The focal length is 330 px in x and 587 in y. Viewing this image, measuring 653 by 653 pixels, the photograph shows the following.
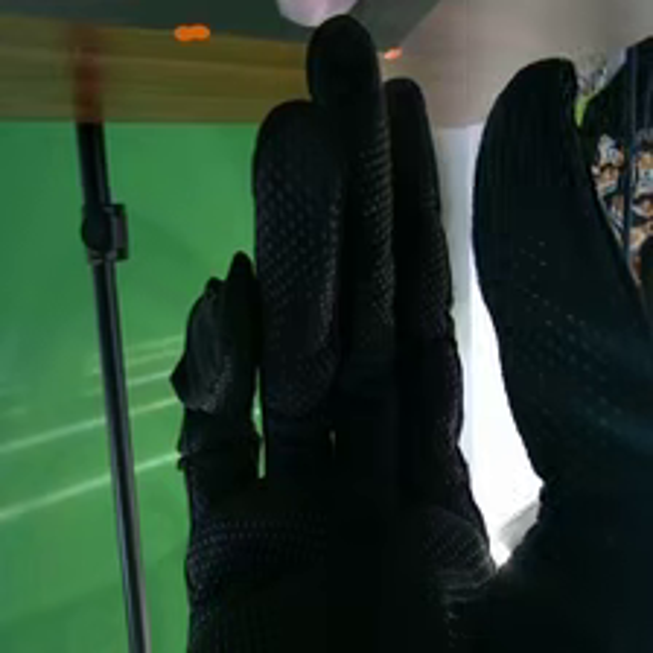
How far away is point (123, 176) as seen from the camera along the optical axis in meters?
0.98

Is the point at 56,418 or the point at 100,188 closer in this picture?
the point at 100,188

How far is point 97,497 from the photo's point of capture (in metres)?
1.02

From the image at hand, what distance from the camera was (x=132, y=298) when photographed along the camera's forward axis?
39.31 inches

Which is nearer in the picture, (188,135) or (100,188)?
(100,188)

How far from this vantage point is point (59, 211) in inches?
37.31

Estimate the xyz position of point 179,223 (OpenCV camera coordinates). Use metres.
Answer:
(-0.482, -0.182, 1.053)

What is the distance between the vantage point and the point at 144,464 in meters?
1.03

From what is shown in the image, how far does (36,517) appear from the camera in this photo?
957mm

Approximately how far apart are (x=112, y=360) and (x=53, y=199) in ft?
2.92

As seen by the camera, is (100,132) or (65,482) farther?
(65,482)

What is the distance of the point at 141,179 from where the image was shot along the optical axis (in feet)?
3.27

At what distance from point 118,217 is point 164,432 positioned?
2.795ft

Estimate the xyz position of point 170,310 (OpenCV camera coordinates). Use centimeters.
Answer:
(-50.8, -2.4, 104.9)

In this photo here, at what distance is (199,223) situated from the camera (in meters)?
1.08

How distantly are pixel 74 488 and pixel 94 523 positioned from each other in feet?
0.28

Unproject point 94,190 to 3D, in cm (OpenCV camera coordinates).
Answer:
(-21.5, -6.8, 29.8)

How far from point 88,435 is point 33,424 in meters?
0.14

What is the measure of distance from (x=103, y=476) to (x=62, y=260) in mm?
386

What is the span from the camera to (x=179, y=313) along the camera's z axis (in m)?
1.06

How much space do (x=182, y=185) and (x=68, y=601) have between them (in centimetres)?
80.0
